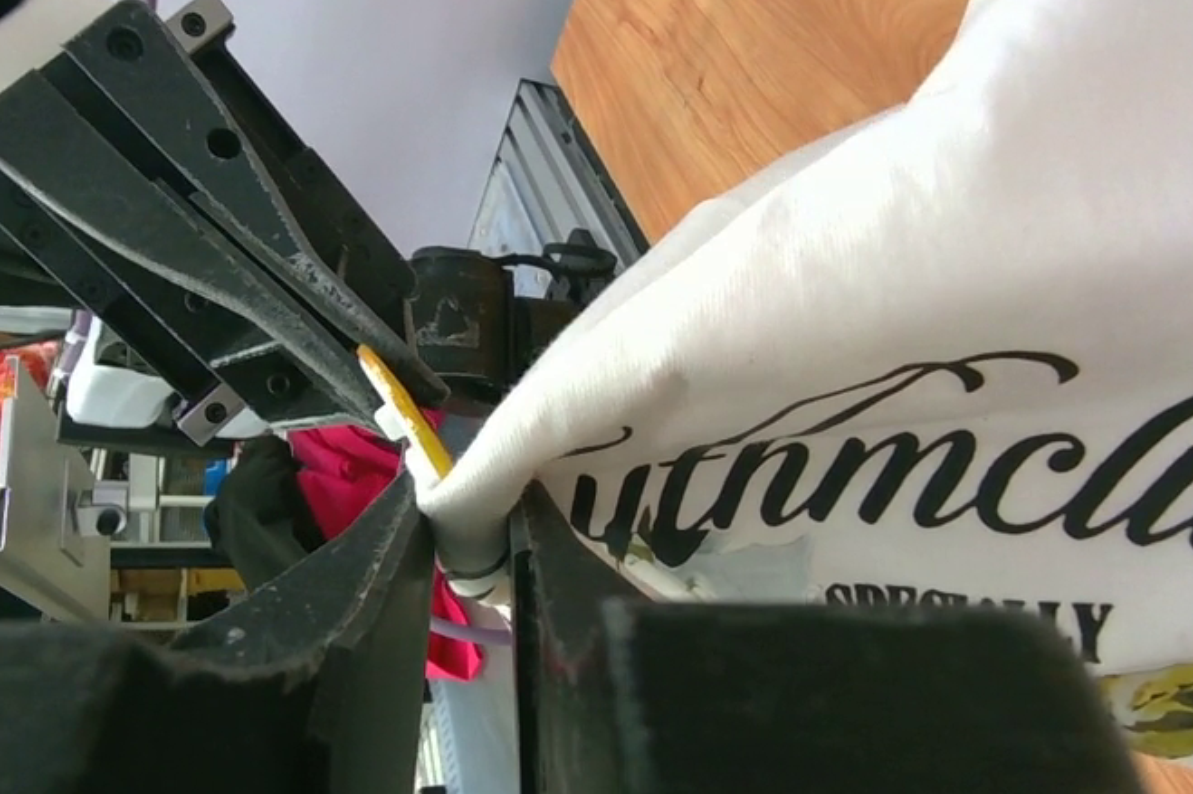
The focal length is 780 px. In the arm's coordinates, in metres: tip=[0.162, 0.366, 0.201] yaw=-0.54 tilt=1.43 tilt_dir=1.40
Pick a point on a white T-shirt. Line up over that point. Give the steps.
White T-shirt: pixel (913, 391)
Where the gripper would land: (1102, 525)
Gap right in the picture ≈ 0.060 m (as if seen from straight overhead; perspective puts the point's pixel left of the landing spot)
Gap up in the picture ≈ 0.007 m
Picture right, in the arm's axes = (cos(yaw), sin(yaw)) = (cos(-0.54), sin(-0.54)) = (0.858, -0.514)
Picture up, in the arm's axes = (-sin(yaw), cos(yaw)) = (0.514, 0.858)
Move = gap right × picture right + gap up × picture up = 0.060 × (0.858, -0.514) + 0.007 × (0.514, 0.858) = (0.055, -0.025) m
New position = tip + move = (0.162, 0.366) + (0.055, -0.025) = (0.217, 0.341) m
Length of the move = √(0.055² + (-0.025)²) = 0.060 m
Lined up before moving (within 0.02 m)? 0.060 ≥ 0.02, so no
